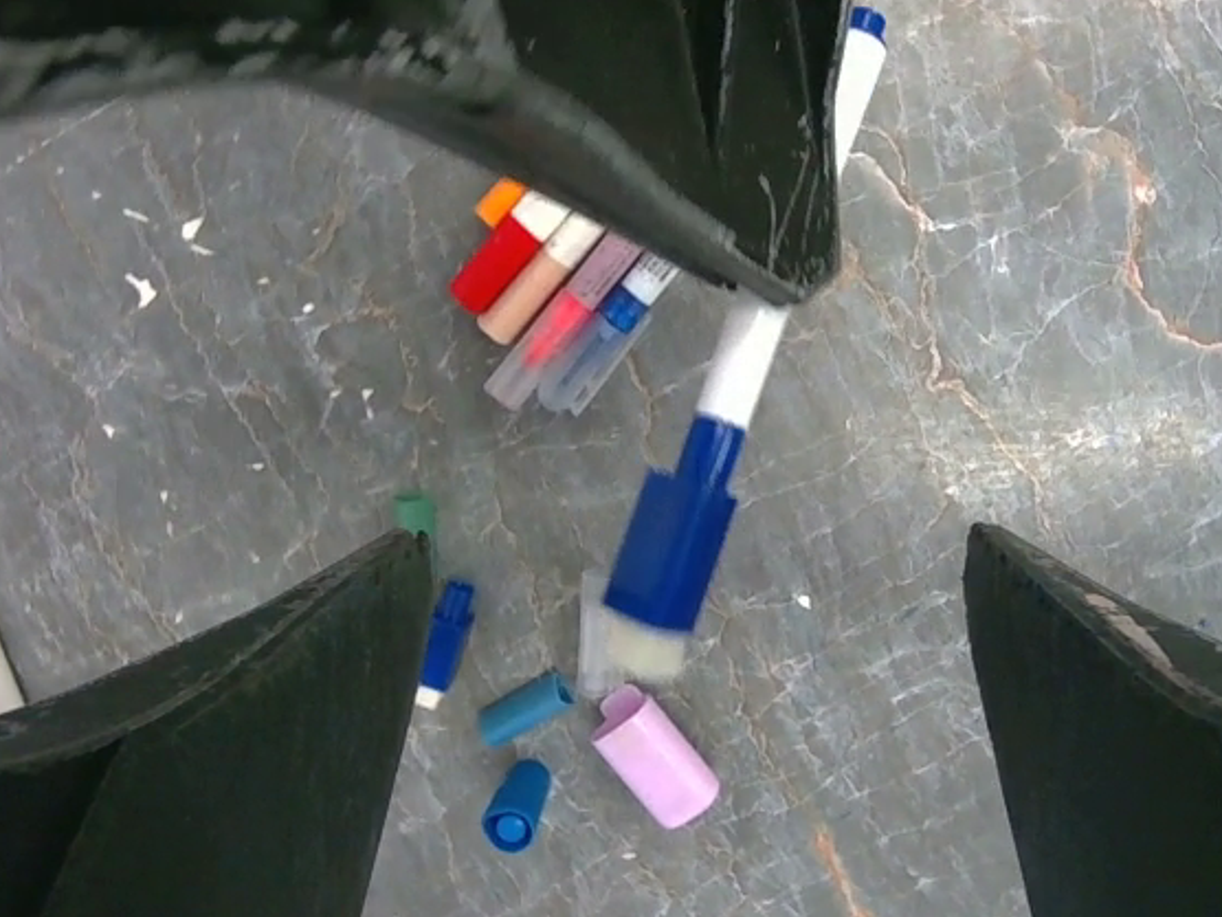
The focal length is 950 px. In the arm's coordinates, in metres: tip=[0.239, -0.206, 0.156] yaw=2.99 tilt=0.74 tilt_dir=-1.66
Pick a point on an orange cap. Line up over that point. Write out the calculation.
Orange cap: pixel (489, 207)
Going straight down, the gripper lands at: (694, 550)
Offset right in the image ~ -0.069 m
Offset up in the image ~ 0.065 m
Image right, in the arm's axes = (cos(yaw), sin(yaw)) = (cos(2.99), sin(2.99)) = (-0.989, 0.151)
Image up, in the arm's axes = (-sin(yaw), cos(yaw)) = (-0.151, -0.989)
Move = offset right * image right + offset up * image up = -0.069 * (-0.989, 0.151) + 0.065 * (-0.151, -0.989) = (0.058, -0.075) m
Goal = tip + move = (0.239, -0.206) + (0.058, -0.075) = (0.297, -0.281) m
Length of the move = sqrt(0.058**2 + (-0.075)**2) = 0.095 m
Lined up before moving (within 0.02 m)? 0.095 >= 0.02, so no
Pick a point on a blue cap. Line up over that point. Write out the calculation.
Blue cap: pixel (515, 814)
Going straight down, the gripper lands at: (694, 550)
Offset right in the image ~ -0.063 m
Offset up in the image ~ -0.116 m
Image right, in the arm's axes = (cos(yaw), sin(yaw)) = (cos(2.99), sin(2.99)) = (-0.989, 0.151)
Image up, in the arm's axes = (-sin(yaw), cos(yaw)) = (-0.151, -0.989)
Move = offset right * image right + offset up * image up = -0.063 * (-0.989, 0.151) + (-0.116) * (-0.151, -0.989) = (0.080, 0.105) m
Goal = tip + move = (0.239, -0.206) + (0.080, 0.105) = (0.319, -0.101) m
Length of the move = sqrt(0.080**2 + 0.105**2) = 0.132 m
Lined up before moving (within 0.02 m)? 0.132 >= 0.02, so no
